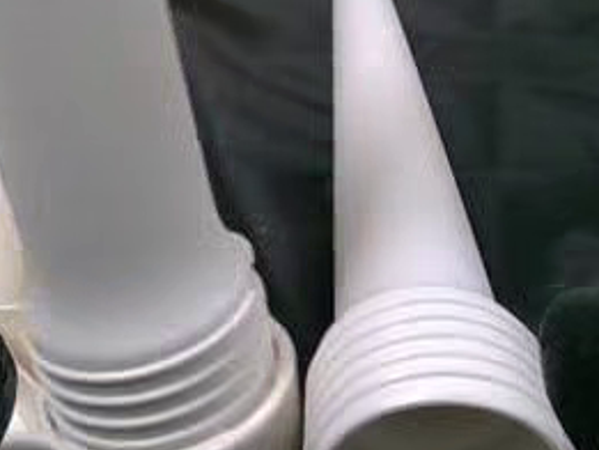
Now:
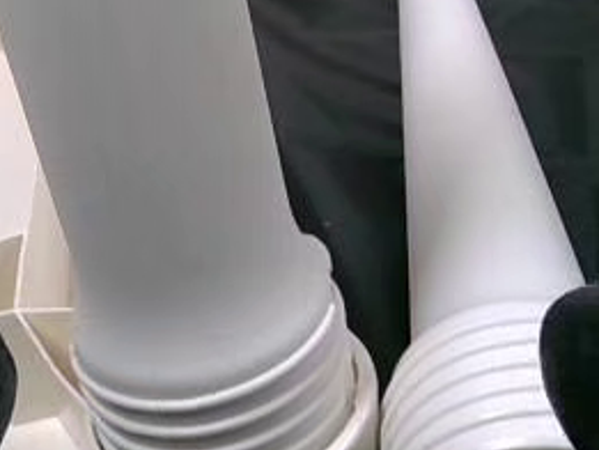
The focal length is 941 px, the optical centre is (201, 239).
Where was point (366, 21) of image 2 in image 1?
[302, 47]
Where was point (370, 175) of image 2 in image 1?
[303, 188]
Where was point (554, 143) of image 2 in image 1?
[468, 157]
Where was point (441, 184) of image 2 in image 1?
[360, 191]
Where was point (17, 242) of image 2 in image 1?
out of view
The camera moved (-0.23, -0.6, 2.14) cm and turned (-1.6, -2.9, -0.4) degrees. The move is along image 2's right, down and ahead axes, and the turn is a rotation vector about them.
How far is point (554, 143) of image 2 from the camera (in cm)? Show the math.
Same point in image 1: (468, 157)
Lens distortion: small
Without the rotation = (468, 157) rotated by (1.6, 2.9, 0.4) degrees = (522, 131)
Disparity in x = 522 − 554 = -32 px
Pixels from centre = 522 − 201 = 321 px
Depth = (focal length × move right − pixels from centre × move ahead) ÷ disparity = (941 × (-0.23) − 321 × 2.14) ÷ (-32) = (-216.43 − 686.94) ÷ (-32) = -903.37 ÷ (-32) = 28.2 cm
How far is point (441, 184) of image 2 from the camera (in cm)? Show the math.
Same point in image 1: (360, 191)
Lens distortion: small
Without the rotation = (360, 191) rotated by (1.6, 2.9, 0.4) degrees = (410, 165)
Disparity in x = 410 − 441 = -31 px
Pixels from centre = 410 − 201 = 209 px
Depth = (focal length × move right − pixels from centre × move ahead) ÷ disparity = (941 × (-0.23) − 209 × 2.14) ÷ (-31) = (-216.43 − 447.26) ÷ (-31) = -663.69 ÷ (-31) = 21.4 cm
